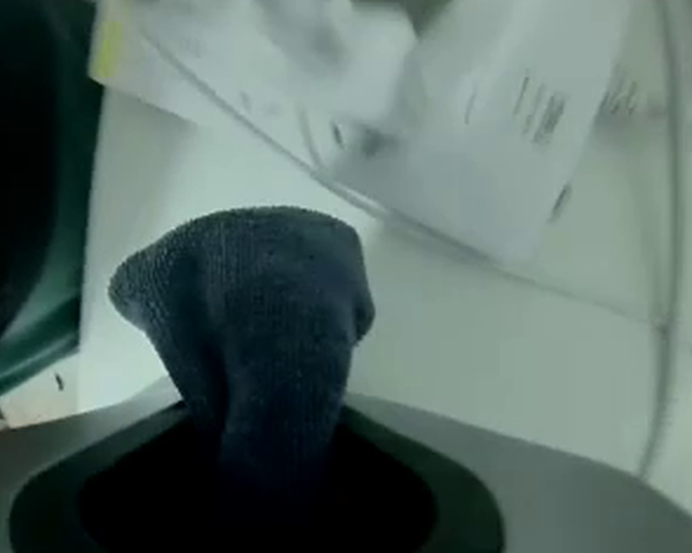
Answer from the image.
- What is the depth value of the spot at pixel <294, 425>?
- 7.6 cm.
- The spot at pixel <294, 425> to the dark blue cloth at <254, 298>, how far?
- 2.9 cm.
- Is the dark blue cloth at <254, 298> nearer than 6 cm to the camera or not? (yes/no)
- No.
